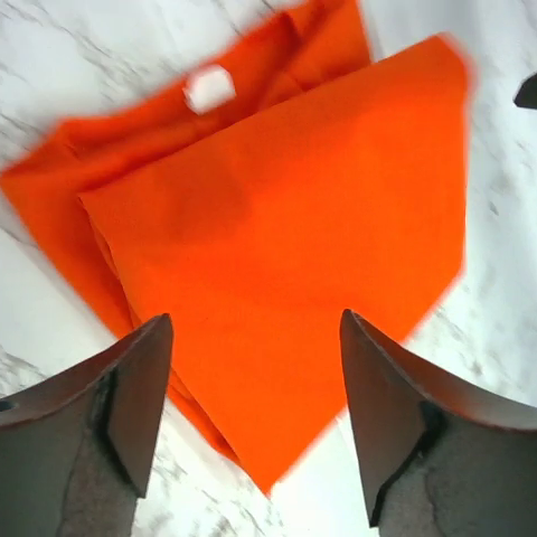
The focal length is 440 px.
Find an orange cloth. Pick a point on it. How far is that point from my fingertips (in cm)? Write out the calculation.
Where the fingertips would meet: at (254, 325), depth ~ 14.9 cm
Orange cloth: at (303, 201), depth ~ 22.5 cm
Forward = object depth - fingertip depth = 22.5 - 14.9 = 7.6 cm
Right of the fingertips ~ 2.4 cm
Down from the fingertips ~ -5.4 cm
Straight-line distance = sqrt(forward**2 + right**2 + down**2) = sqrt(7.6**2 + 2.4**2 + (-5.4)**2) = 9.6 cm
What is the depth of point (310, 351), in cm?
26.4
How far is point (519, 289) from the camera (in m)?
0.442
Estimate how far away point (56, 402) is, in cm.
7.8
